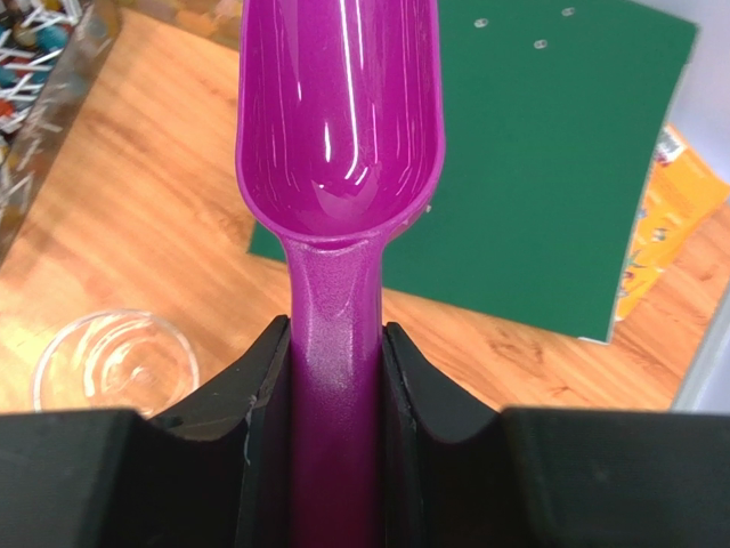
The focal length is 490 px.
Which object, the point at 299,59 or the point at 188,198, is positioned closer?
the point at 299,59

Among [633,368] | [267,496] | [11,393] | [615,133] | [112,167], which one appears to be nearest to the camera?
[267,496]

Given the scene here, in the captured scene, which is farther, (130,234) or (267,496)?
(130,234)

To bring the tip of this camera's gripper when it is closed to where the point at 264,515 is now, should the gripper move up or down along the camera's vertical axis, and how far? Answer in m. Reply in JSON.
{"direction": "down", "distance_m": 0.021}

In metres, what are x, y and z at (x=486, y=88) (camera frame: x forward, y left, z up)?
(0.390, -0.095, 0.146)

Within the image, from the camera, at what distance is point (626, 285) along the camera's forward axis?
1.498 feet

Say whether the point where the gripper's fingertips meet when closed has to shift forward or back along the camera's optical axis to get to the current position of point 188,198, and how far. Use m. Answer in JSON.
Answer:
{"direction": "forward", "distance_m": 0.227}

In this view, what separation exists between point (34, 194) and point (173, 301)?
0.125 m

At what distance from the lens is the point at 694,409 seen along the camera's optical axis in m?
0.481

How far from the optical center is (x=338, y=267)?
120mm

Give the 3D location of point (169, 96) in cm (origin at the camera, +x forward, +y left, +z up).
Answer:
(38.2, 15.6, 14.2)

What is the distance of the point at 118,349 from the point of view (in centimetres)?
34.7

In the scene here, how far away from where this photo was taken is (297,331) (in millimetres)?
119

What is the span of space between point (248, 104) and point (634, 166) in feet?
1.277

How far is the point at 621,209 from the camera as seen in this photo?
426mm

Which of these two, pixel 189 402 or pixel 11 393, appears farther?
pixel 11 393

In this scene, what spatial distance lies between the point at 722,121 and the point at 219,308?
503mm

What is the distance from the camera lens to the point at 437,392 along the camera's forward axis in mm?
89

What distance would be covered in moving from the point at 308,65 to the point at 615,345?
421 millimetres

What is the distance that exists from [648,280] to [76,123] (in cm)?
50.4

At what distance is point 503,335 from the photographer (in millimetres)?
433

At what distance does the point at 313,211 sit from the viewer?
142 mm

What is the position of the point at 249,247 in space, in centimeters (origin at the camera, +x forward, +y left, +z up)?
(38.0, 9.1, 2.1)

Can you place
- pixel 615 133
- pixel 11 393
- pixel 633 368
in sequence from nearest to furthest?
pixel 11 393
pixel 615 133
pixel 633 368

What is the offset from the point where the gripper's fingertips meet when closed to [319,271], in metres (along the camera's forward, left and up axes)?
(-0.030, 0.003, 0.017)

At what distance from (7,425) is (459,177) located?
1.273 ft

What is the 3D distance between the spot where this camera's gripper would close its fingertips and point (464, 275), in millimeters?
273
